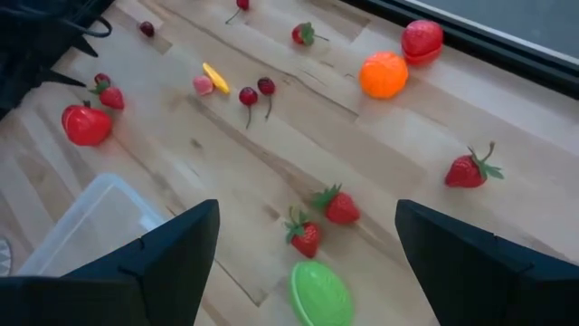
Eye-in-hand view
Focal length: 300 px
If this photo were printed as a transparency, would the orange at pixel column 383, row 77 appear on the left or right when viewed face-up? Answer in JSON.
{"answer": "right"}

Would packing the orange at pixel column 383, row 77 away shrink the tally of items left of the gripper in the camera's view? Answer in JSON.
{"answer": "no"}

